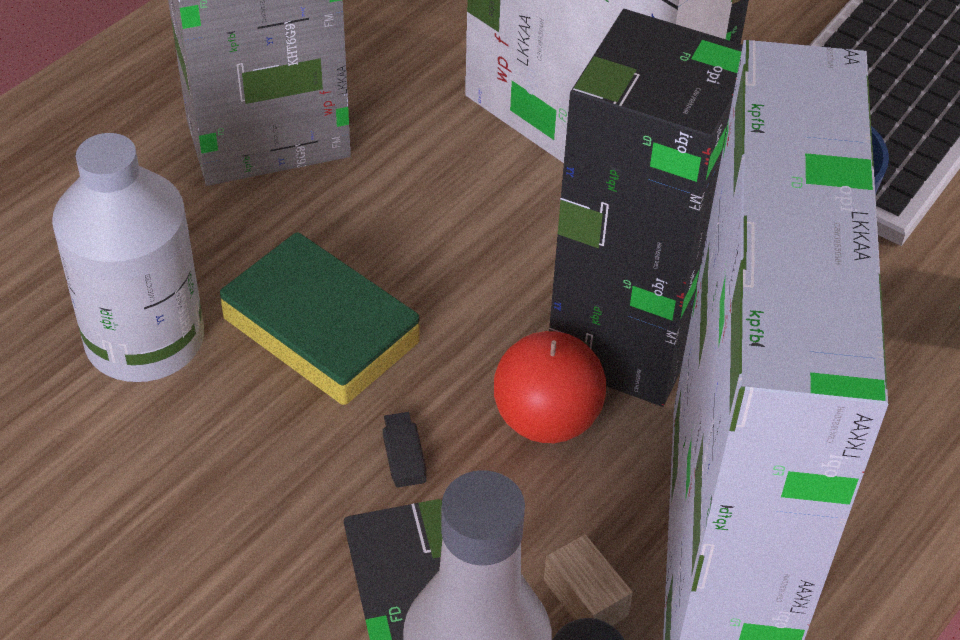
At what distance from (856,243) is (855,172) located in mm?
39

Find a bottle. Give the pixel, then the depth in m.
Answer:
(128, 264), 0.833 m

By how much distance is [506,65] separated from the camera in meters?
1.013

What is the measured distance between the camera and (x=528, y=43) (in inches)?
38.72

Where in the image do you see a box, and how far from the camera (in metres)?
(640, 196), 0.792 metres

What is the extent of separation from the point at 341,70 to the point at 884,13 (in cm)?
39.1

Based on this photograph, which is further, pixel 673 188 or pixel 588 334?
pixel 588 334

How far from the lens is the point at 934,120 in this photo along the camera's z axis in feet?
3.403

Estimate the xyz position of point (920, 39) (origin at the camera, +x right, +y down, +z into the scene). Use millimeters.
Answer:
(296, -189, 1087)

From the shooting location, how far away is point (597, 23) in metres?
0.925

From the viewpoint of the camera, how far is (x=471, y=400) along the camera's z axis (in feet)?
2.962

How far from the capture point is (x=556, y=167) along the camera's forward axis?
102.4 cm

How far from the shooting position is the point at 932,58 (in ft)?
3.527

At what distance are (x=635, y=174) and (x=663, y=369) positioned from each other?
5.45 inches

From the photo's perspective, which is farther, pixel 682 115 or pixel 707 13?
pixel 707 13

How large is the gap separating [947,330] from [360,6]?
0.457 meters

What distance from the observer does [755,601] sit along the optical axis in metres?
0.684

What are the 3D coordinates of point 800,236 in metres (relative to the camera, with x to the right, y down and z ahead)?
(0.124, -0.032, 0.625)
